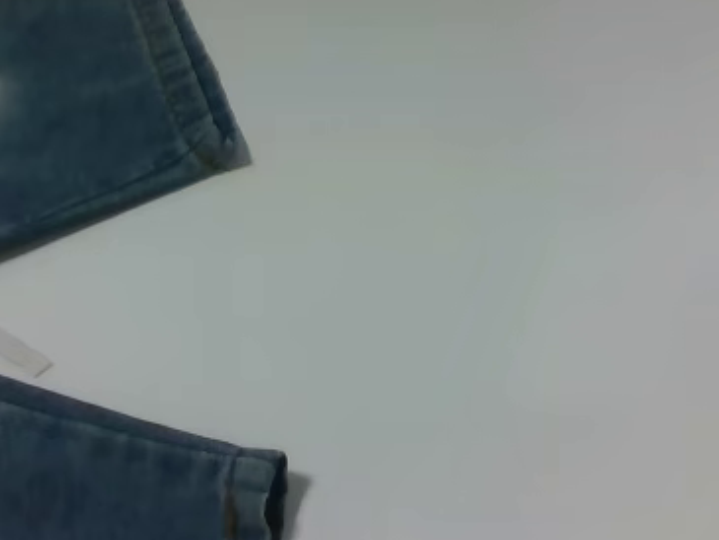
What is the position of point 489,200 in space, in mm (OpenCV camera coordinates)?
(57, -30, 523)

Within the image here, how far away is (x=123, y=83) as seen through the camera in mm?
564

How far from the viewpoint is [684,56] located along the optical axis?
0.589 m

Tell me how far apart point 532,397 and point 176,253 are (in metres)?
0.158

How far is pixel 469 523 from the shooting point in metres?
0.420

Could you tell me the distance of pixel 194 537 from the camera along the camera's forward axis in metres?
0.408

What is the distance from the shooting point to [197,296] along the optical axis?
1.588 ft

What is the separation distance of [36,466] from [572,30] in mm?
342

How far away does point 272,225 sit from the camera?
51.1 cm

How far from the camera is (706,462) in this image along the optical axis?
0.437 metres

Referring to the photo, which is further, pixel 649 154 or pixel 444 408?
pixel 649 154

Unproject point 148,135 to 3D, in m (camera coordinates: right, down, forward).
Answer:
(-0.096, -0.062, 0.542)

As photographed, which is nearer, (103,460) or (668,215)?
(103,460)

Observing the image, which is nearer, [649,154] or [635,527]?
[635,527]

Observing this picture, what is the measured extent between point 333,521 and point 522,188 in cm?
18.3

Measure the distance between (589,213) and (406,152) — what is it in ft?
0.282

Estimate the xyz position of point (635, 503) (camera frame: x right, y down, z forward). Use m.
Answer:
(0.095, 0.081, 0.426)

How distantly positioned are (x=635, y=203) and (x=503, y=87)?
92mm

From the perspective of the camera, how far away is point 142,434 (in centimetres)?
42.9

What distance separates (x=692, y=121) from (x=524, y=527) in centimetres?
23.0

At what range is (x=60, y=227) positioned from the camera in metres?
0.505
